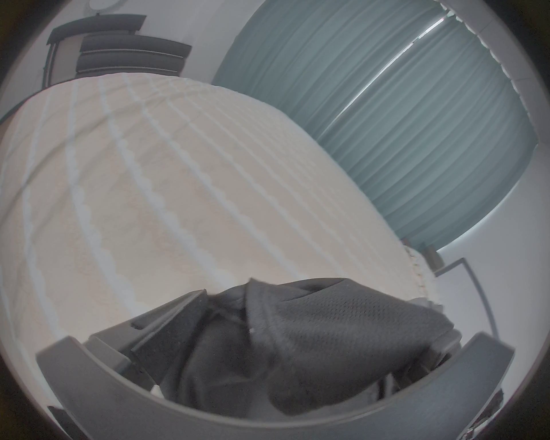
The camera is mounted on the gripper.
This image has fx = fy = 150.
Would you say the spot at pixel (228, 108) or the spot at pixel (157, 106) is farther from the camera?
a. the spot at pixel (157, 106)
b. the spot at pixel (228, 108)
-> b.
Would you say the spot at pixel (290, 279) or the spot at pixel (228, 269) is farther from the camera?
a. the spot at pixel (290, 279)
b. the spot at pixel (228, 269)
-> a.
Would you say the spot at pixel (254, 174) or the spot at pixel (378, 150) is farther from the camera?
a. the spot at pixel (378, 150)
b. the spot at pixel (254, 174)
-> a.
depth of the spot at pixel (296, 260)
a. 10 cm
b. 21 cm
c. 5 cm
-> b.
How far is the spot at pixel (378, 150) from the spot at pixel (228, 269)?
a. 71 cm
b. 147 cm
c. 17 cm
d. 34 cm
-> b.
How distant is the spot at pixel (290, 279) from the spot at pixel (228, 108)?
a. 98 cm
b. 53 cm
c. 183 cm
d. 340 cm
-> b.
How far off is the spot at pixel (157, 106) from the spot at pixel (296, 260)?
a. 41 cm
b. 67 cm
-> a.
